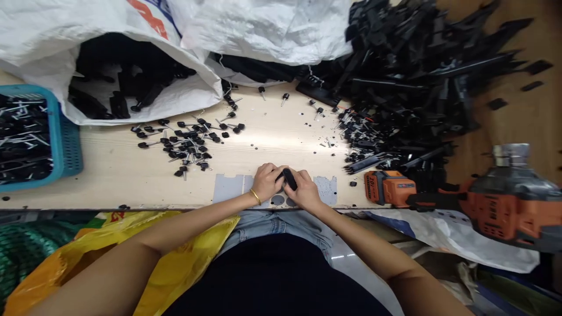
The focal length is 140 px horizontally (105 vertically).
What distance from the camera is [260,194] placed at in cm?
30.1

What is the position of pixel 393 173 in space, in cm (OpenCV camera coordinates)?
(28.8, 4.4, 34.7)

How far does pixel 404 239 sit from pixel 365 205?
51.5 cm

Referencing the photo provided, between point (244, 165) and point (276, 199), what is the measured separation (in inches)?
5.65

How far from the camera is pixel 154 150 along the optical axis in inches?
13.02

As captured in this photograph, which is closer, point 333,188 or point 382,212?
point 333,188

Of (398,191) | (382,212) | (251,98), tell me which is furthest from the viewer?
(382,212)

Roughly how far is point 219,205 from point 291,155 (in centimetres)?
22.9

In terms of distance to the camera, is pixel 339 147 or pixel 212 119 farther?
pixel 339 147

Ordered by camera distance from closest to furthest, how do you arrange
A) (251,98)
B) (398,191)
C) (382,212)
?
1. (398,191)
2. (251,98)
3. (382,212)

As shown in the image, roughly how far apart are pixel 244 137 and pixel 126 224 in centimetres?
37.0

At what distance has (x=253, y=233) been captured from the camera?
12.72 inches

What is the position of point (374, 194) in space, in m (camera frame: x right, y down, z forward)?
(0.246, 0.118, 0.356)

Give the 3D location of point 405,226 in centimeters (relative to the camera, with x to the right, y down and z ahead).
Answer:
(51.4, 36.0, 56.4)

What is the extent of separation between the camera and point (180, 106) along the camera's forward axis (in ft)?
1.038

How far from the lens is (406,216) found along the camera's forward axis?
0.538 metres

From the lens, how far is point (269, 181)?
300 millimetres

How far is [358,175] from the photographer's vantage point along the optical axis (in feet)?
1.281

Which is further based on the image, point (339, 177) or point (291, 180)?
point (339, 177)

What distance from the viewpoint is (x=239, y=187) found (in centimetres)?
34.7

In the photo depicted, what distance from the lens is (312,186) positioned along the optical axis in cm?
30.2

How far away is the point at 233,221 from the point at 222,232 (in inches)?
1.80

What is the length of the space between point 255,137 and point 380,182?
35.1 cm
